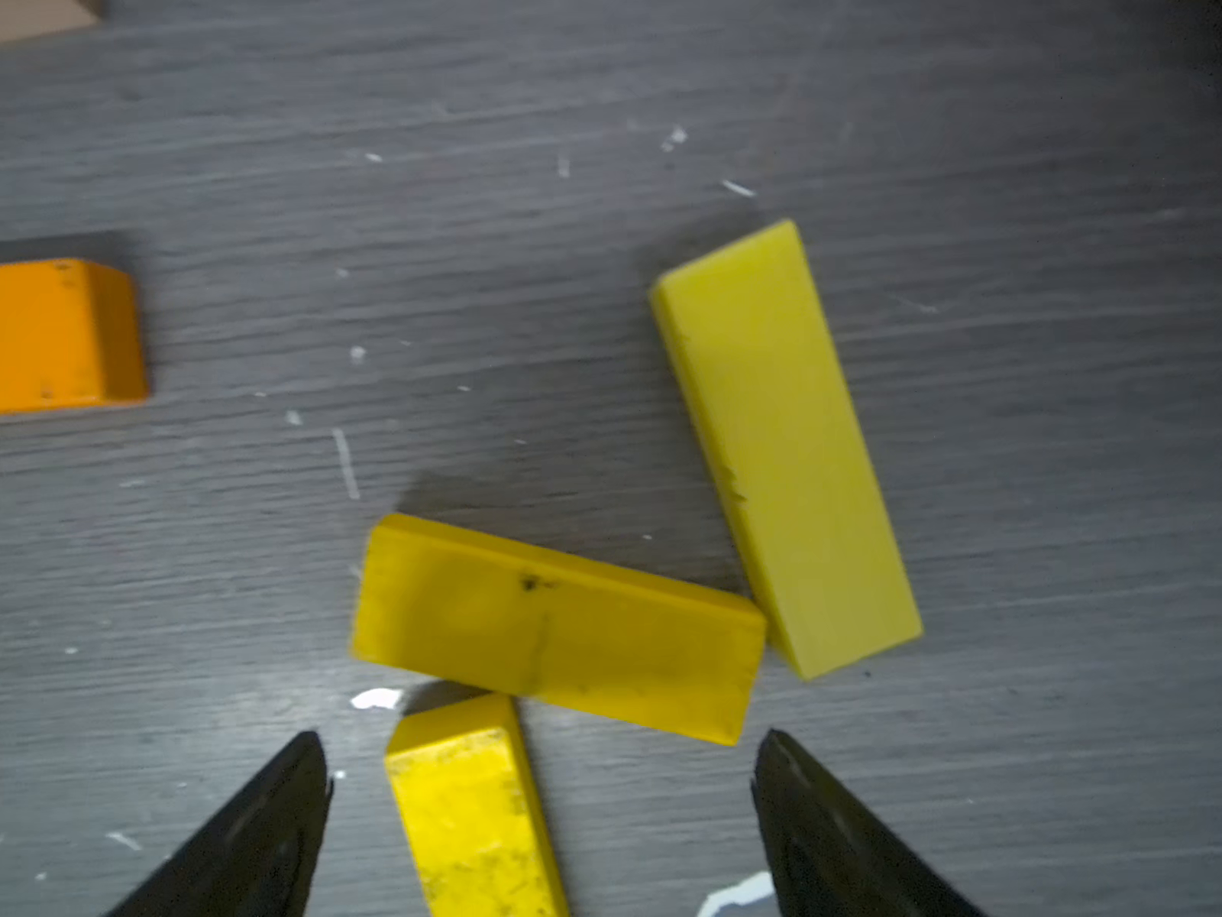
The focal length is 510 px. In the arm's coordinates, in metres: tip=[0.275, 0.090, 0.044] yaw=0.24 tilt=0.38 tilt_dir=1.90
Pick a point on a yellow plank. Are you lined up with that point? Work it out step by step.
Yellow plank: at (738, 310)
Spot straight below the gripper: (561, 695)
Error right in the picture: about 0.036 m
Error up in the picture: about 0.079 m
Picture right, in the arm's axes = (cos(yaw), sin(yaw)) = (cos(0.24), sin(0.24)) = (0.971, 0.238)
Picture up, in the arm's axes = (-sin(yaw), cos(yaw)) = (-0.238, 0.971)
Move = error right * picture right + error up * picture up = 0.036 * (0.971, 0.238) + 0.079 * (-0.238, 0.971) = (0.016, 0.085) m
Goal = tip + move = (0.275, 0.090) + (0.016, 0.085) = (0.291, 0.175) m
Distance to move = sqrt(0.016^2 + 0.085^2) = 0.086 m
Lined up (within 0.02 m)? 0.086 >= 0.02, so no
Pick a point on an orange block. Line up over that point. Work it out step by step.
Orange block: at (5, 338)
Spot straight below the gripper: (561, 695)
Error right in the picture: about -0.120 m
Error up in the picture: about 0.073 m
Picture right, in the arm's axes = (cos(yaw), sin(yaw)) = (cos(0.24), sin(0.24)) = (0.971, 0.238)
Picture up, in the arm's axes = (-sin(yaw), cos(yaw)) = (-0.238, 0.971)
Move = error right * picture right + error up * picture up = -0.120 * (0.971, 0.238) + 0.073 * (-0.238, 0.971) = (-0.134, 0.042) m
Goal = tip + move = (0.275, 0.090) + (-0.134, 0.042) = (0.141, 0.132) m
Distance to move = sqrt((-0.134)^2 + 0.042^2) = 0.140 m
Lined up before moving (within 0.02 m)? 0.140 >= 0.02, so no
